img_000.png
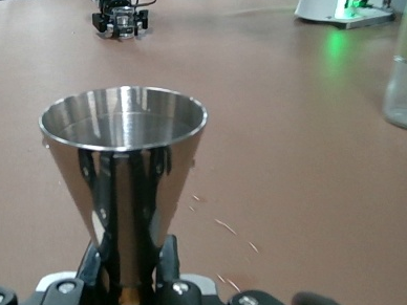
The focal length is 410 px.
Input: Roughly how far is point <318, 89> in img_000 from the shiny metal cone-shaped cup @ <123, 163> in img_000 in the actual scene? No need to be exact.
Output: About 23 inches
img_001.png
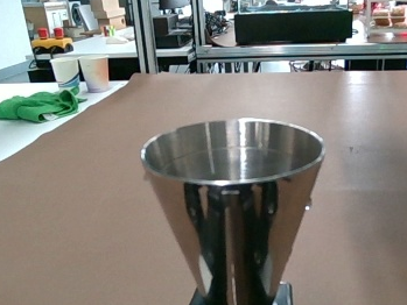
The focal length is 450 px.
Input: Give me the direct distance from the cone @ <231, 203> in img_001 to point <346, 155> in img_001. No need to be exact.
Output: About 22 inches
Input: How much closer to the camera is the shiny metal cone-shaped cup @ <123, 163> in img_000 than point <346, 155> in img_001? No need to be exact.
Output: 21 inches
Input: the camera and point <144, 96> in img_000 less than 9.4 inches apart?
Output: Yes
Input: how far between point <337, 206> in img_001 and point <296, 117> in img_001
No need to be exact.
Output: About 14 inches
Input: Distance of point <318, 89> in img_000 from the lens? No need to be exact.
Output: About 25 inches
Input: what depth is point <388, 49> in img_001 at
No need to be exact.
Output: About 67 inches
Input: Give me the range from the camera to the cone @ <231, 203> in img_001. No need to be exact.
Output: About 4 inches
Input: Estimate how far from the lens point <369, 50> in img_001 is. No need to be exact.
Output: About 67 inches
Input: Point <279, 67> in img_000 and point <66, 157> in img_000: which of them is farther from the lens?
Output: Point <279, 67> in img_000
